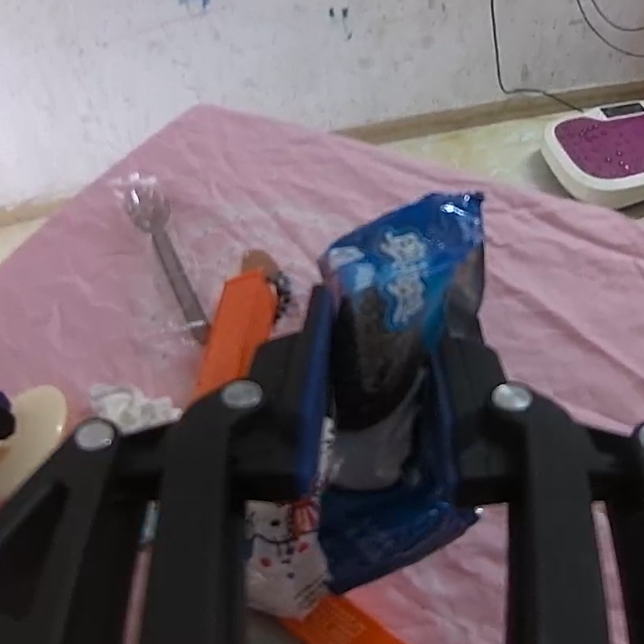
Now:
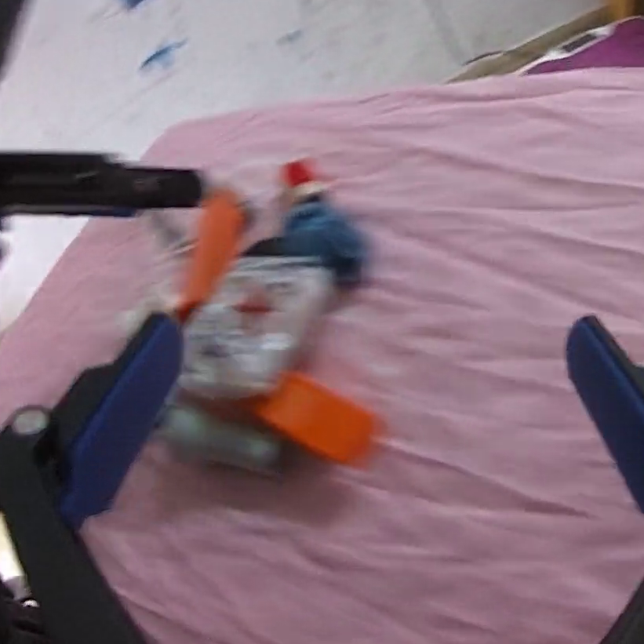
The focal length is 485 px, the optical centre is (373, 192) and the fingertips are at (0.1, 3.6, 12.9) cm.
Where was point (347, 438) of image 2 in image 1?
out of view
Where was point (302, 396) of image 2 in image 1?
[344, 617]
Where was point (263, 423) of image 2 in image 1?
[289, 627]
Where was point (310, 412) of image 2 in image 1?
[353, 639]
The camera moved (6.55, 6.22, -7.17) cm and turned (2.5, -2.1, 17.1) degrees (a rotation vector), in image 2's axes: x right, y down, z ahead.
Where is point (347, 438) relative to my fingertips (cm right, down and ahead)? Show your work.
Match in image 1: out of view, so can't triangulate
Depth ≈ 16.0 cm
Right of the camera ≈ -0.9 cm
Down from the camera ≈ 9.0 cm
Offset = (right, down, depth) − fingertips = (-0.9, 9.0, 16.0) − (0.1, 3.6, 12.9) = (-1.0, 5.4, 3.1) cm
Between the fingers? no
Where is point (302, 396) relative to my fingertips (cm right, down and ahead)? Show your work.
Match in image 1: (344, 617)
Lens distortion: too large to triangulate
Depth ≈ 17.6 cm
Right of the camera ≈ -2.8 cm
Down from the camera ≈ 8.0 cm
Offset = (right, down, depth) − fingertips = (-2.8, 8.0, 17.6) − (0.1, 3.6, 12.9) = (-2.9, 4.4, 4.7) cm
Between the fingers? no
